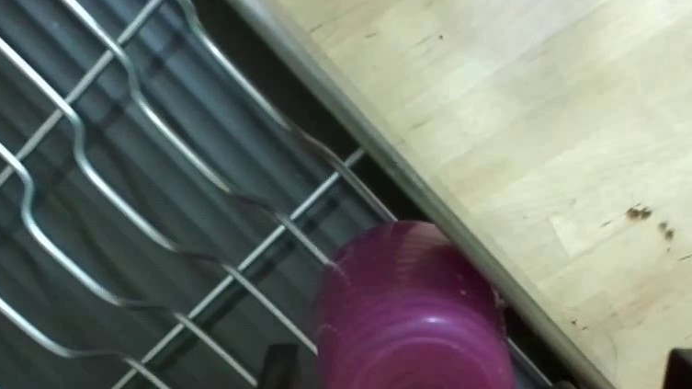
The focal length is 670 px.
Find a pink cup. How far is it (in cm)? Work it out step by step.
Pixel: (414, 359)
Endpoints: (319, 369), (504, 335)
Size in the image = √((504 − 319)² + (369 − 335)²) = 188 px
Actual size ≈ 5.7 cm
Distance = focal length × actual size / size in the image = 670 × 5.7 / 188 = 20.3 cm
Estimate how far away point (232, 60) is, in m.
0.256
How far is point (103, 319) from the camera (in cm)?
29.2
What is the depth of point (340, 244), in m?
0.280
